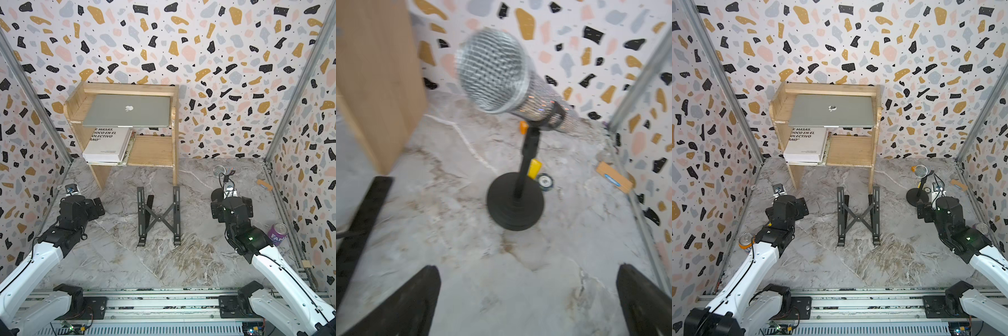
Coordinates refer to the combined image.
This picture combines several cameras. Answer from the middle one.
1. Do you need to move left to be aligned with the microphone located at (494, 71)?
Yes.
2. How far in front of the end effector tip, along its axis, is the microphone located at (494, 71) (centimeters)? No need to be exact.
7 cm.
